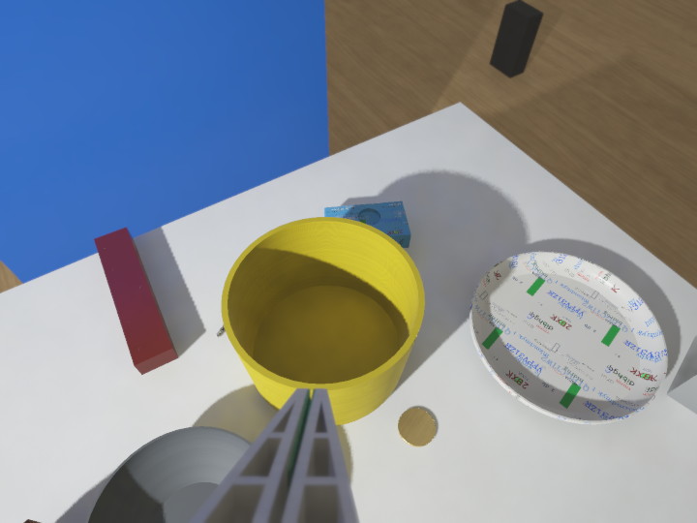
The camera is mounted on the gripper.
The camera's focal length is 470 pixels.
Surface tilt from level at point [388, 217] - 0°
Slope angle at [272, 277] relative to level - 87°
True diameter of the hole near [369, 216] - 0.8 inches
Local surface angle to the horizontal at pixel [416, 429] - 0°
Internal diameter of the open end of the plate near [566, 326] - 5.4 inches
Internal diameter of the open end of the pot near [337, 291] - 4.7 inches
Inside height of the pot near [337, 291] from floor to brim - 3.0 inches
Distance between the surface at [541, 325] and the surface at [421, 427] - 5.0 inches
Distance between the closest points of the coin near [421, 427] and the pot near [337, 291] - 0.6 inches
